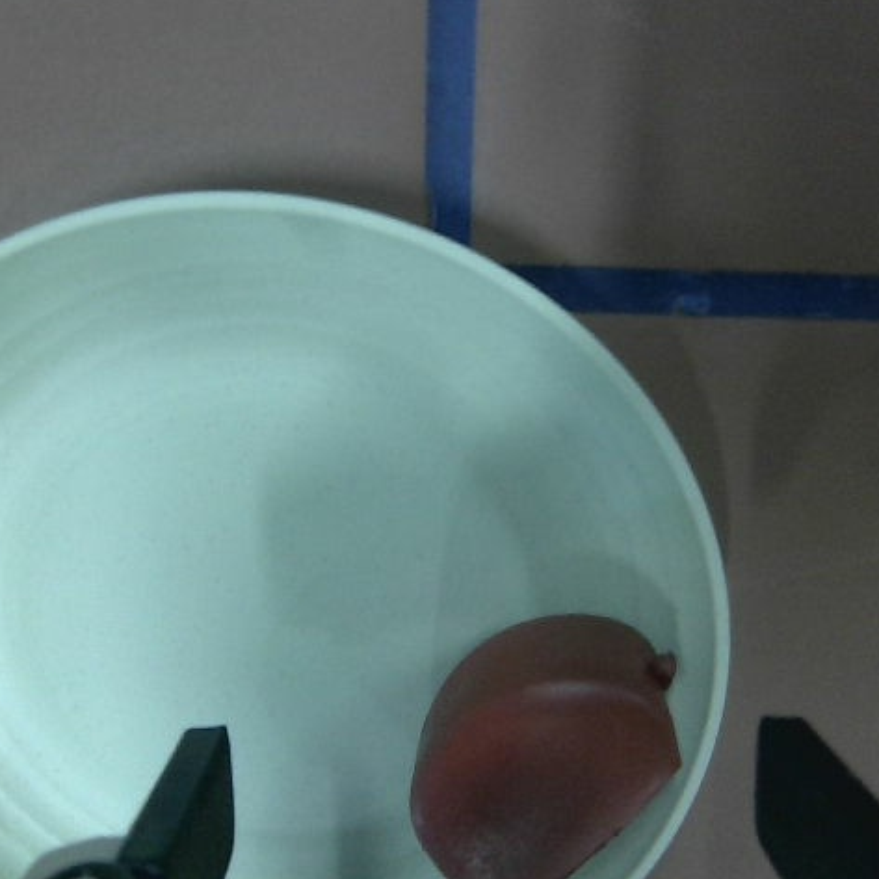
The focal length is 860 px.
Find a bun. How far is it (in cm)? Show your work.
Location: (551, 747)
Edges: (419, 747), (677, 747)
Span in the image = 677 − 419 = 258 px
Actual span ≈ 5.3 cm
Distance = focal length × actual span / span in the image = 860 × 5.3 / 258 = 17.7 cm
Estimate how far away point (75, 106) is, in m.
0.176
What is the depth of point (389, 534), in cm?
19.5
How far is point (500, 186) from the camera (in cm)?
18.0
